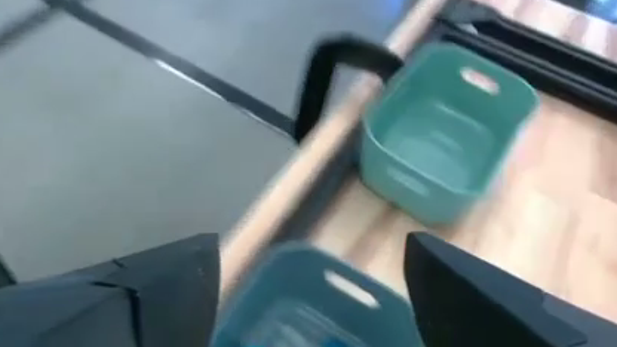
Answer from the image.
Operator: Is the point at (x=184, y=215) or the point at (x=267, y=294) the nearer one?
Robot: The point at (x=267, y=294)
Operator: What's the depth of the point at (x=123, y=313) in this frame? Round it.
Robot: 6 centimeters
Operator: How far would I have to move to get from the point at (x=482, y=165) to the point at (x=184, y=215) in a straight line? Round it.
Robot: 102 centimeters
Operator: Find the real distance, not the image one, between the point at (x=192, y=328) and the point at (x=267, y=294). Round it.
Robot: 23 centimeters
